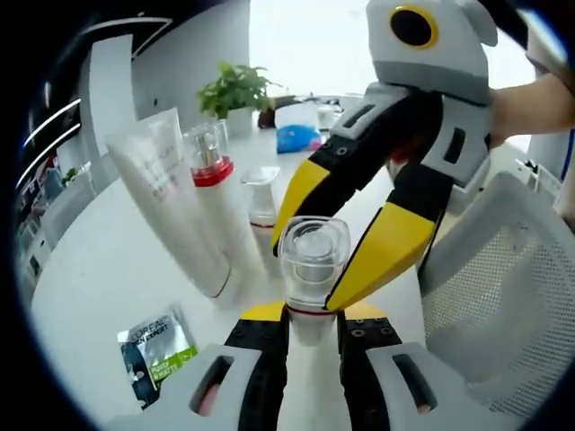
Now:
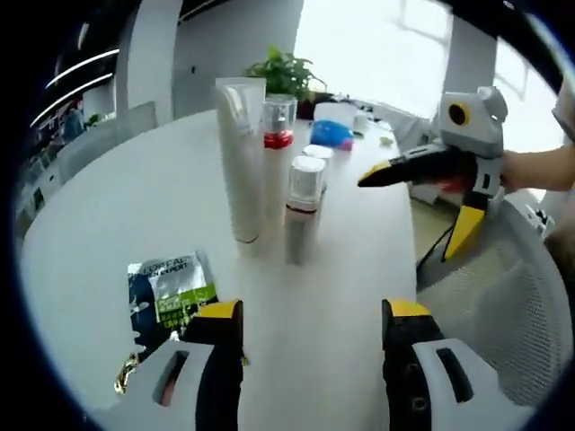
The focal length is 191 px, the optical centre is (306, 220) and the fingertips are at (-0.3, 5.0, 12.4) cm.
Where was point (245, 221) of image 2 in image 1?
[203, 276]
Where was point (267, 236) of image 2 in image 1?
[236, 274]
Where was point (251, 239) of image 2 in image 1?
[218, 290]
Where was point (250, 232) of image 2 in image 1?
[213, 284]
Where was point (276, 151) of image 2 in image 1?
[213, 187]
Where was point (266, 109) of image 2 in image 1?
[190, 142]
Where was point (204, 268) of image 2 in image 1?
[183, 328]
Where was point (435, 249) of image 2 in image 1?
[433, 246]
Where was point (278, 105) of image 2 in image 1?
[203, 133]
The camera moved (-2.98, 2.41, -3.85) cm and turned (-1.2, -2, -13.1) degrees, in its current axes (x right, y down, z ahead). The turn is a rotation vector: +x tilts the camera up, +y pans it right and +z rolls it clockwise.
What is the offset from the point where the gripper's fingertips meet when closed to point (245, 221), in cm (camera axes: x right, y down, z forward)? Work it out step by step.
Match in image 1: (203, 276)
Lens distortion: too large to triangulate
Depth ≈ 17.7 cm
Right of the camera = (x - centre x) · depth / focal length = (245 - 306) · 17.7 / 191 = -5.7 cm
Down from the camera = (y - centre y) · depth / focal length = (221 - 220) · 17.7 / 191 = 0.1 cm
Offset = (right, down, depth) - fingertips = (-5.7, 0.1, 17.7) - (-0.3, 5.0, 12.4) = (-5.4, -4.9, 5.3) cm
Is that point where the fingertips would close? no
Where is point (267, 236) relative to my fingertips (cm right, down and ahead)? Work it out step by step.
Match in image 1: (236, 274)
Lens distortion: too large to triangulate
Depth ≈ 21.3 cm
Right of the camera = (x - centre x) · depth / focal length = (267 - 306) · 21.3 / 191 = -4.3 cm
Down from the camera = (y - centre y) · depth / focal length = (236 - 220) · 21.3 / 191 = 1.8 cm
Offset = (right, down, depth) - fingertips = (-4.3, 1.8, 21.3) - (-0.3, 5.0, 12.4) = (-4.0, -3.2, 8.9) cm
Is that point where the fingertips would close? no
